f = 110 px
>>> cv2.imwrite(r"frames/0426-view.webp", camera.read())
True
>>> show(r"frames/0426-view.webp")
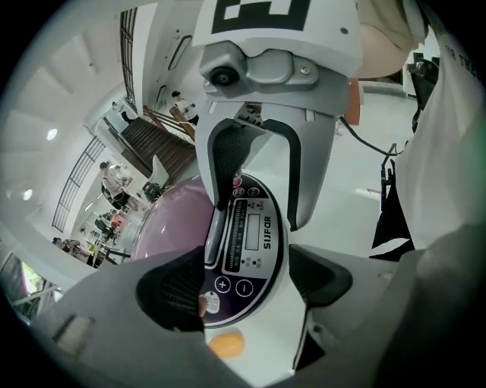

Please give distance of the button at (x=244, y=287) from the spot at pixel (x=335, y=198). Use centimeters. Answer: 33.1
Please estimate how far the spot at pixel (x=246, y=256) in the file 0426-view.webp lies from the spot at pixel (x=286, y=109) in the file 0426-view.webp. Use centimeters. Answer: 13.4
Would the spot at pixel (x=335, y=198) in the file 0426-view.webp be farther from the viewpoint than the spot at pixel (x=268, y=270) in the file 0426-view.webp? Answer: Yes.
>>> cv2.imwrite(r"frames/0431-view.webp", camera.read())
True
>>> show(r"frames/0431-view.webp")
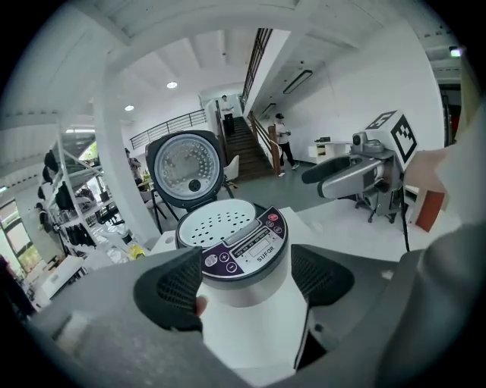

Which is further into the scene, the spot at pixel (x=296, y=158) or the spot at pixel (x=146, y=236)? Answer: spot at pixel (x=296, y=158)
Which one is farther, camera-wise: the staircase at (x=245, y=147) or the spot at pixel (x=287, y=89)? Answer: staircase at (x=245, y=147)
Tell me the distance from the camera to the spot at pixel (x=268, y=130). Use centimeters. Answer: 258.4
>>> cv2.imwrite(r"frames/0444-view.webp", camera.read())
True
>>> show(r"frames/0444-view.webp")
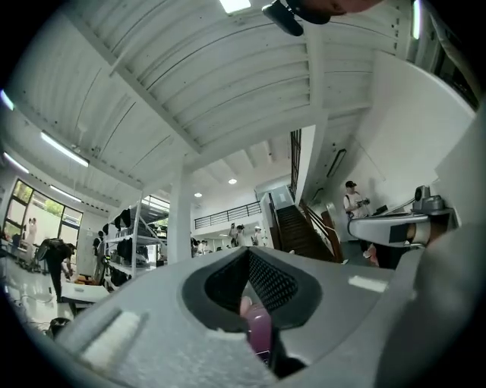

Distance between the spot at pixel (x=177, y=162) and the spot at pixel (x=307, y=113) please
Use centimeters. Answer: 228.8
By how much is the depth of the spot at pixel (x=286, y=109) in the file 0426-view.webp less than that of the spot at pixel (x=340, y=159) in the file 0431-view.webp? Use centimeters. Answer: 9.4
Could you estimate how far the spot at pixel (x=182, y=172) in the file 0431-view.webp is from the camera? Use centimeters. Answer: 37.3
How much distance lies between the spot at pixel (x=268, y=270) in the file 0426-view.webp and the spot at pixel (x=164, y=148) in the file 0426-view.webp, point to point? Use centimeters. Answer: 384.0
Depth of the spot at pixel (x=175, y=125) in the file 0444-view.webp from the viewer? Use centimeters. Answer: 131.5
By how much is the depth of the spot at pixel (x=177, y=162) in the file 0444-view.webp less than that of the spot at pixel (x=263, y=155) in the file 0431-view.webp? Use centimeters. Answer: 168.0
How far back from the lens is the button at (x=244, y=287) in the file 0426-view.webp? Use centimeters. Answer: 8.4
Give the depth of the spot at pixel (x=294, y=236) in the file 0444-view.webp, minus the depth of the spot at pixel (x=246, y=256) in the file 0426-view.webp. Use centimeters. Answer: 349.4
